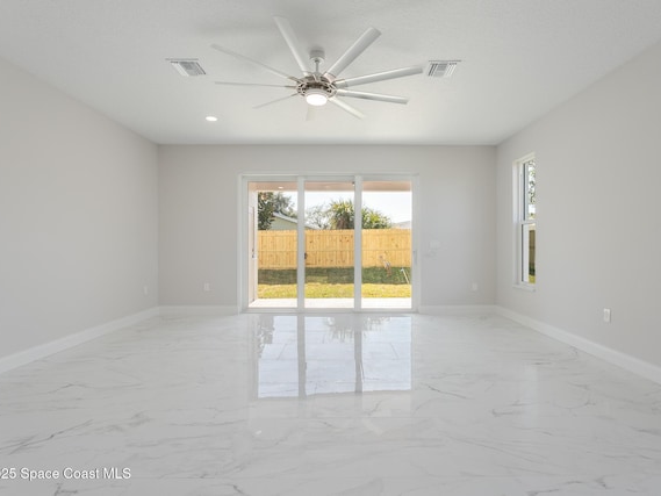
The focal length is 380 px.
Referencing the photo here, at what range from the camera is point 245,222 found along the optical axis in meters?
5.93

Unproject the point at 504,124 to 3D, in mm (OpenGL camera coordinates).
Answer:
(2204, 1555, -4675)

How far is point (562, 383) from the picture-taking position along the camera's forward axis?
271 centimetres

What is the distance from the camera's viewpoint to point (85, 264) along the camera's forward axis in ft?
13.7

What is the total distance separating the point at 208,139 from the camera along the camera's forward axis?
5.51 metres

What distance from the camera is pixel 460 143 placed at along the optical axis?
18.3 feet

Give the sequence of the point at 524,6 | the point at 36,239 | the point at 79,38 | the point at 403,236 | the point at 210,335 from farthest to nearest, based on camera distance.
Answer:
the point at 403,236
the point at 210,335
the point at 36,239
the point at 79,38
the point at 524,6

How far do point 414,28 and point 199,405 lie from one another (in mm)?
2923

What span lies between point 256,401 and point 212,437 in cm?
48

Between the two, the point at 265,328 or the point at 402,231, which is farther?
the point at 402,231

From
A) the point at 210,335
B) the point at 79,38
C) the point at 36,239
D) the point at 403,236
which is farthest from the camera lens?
the point at 403,236

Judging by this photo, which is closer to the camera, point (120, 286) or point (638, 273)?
point (638, 273)

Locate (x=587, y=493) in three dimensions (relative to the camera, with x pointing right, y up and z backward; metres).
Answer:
(1.06, -1.01, -1.51)

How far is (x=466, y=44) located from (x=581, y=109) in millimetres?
1684

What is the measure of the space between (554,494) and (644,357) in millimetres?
2065

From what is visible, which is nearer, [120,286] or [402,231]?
[120,286]

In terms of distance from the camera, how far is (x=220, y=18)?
2575mm

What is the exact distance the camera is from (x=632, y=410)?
2.26 meters

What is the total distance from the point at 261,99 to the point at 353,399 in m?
3.05

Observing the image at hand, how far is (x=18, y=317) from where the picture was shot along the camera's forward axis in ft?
10.8

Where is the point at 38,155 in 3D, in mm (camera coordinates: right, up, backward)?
(-2650, 846, -3539)

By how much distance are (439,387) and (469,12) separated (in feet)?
8.39

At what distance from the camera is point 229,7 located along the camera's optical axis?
247 cm
